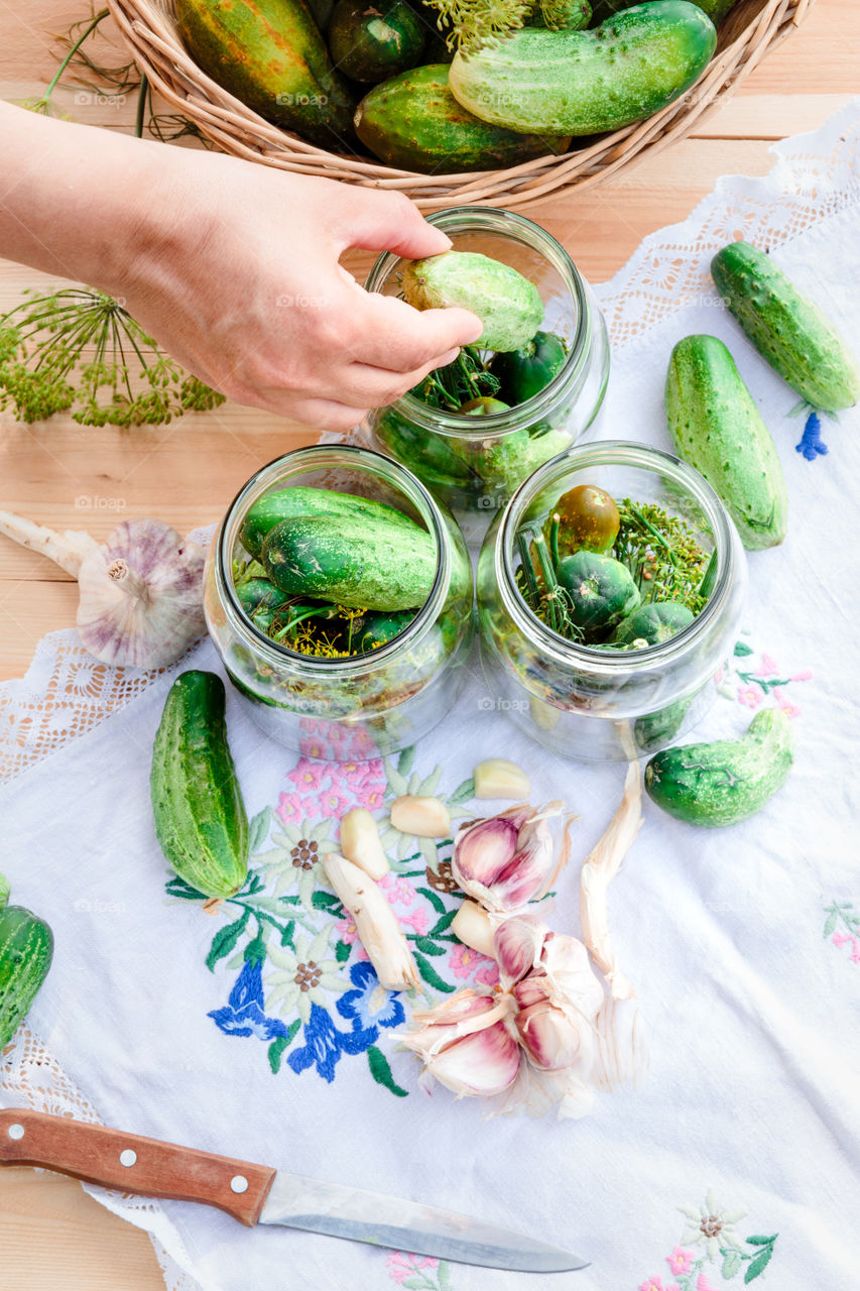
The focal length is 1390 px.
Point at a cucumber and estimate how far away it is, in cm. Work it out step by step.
Position in the image: (199, 789)
Endpoints: (187, 673), (210, 895)
Size in pixels = sqrt((210 - 187)^2 + (895 - 673)^2) = 223 px
Physical size: about 8.9 cm
Distance from the camera = focal length * physical size / size in pixels = 1390 * 8.9 / 223 = 55.5 cm
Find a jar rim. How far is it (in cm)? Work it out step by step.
Position in the image: (612, 457)
Endpoints: (540, 646), (685, 462)
Size in pixels = sqrt((685 - 540)^2 + (646 - 462)^2) = 234 px
Physical size: about 8.4 cm
Distance from the camera = focal length * physical size / size in pixels = 1390 * 8.4 / 234 = 49.9 cm
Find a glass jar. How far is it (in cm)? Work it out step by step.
Position in the image: (528, 427)
Endpoints: (467, 535), (538, 225)
Size in pixels = sqrt((538 - 467)^2 + (535 - 225)^2) = 318 px
Physical size: about 12.2 cm
Distance from the camera = focal length * physical size / size in pixels = 1390 * 12.2 / 318 = 53.3 cm
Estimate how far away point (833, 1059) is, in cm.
55.4
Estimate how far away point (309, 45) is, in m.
0.558
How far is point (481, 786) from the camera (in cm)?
57.1
